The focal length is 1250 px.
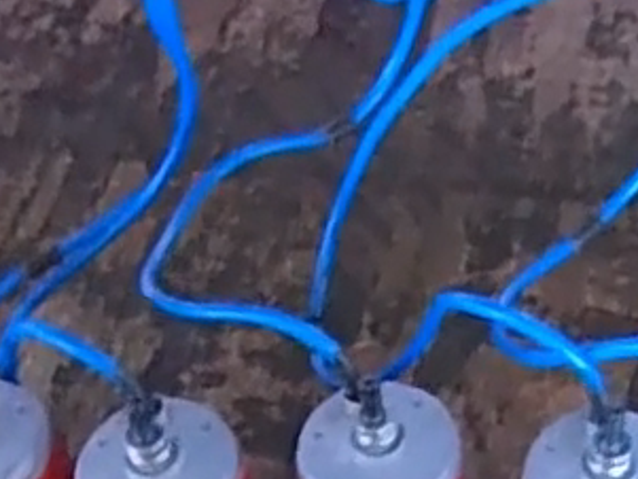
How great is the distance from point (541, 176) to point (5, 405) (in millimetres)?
458

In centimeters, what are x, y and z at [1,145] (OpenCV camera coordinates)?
(-24.1, -7.0, 98.6)

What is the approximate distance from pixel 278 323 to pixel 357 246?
0.310 m

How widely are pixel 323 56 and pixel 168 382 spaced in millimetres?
330

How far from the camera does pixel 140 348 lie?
2.724 feet

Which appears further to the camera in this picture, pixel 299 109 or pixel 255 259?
pixel 299 109

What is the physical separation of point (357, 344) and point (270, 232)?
12.5cm

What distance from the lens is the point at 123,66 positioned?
3.362ft

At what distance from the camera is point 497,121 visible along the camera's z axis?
95.5 centimetres

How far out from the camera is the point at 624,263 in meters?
0.839

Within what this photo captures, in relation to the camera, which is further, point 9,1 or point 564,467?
point 9,1

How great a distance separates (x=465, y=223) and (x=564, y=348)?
1.125 feet

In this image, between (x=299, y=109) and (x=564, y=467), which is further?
(x=299, y=109)

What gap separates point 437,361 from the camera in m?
0.789

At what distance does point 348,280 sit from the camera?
855 millimetres

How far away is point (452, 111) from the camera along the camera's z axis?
96.4 centimetres

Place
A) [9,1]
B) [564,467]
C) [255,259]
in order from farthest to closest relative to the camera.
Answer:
[9,1]
[255,259]
[564,467]

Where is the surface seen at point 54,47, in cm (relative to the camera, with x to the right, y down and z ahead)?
(-21.3, -15.4, 105.3)

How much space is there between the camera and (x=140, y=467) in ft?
1.865

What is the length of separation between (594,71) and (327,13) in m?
0.223

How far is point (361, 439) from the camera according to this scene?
0.563 meters

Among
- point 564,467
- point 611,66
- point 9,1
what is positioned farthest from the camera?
point 9,1

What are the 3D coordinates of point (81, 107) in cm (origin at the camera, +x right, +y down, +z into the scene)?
(-18.2, -10.1, 99.8)
